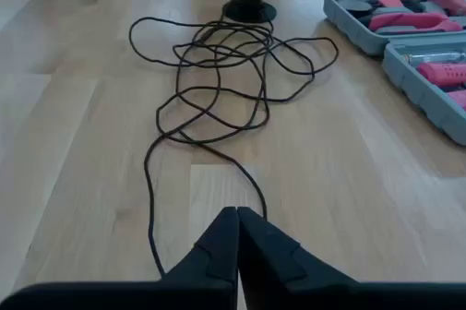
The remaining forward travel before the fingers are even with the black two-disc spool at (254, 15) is 29.9 cm.
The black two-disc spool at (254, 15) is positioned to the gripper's right.
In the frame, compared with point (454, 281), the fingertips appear higher.
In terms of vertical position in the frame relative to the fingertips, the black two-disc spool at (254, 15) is further up.
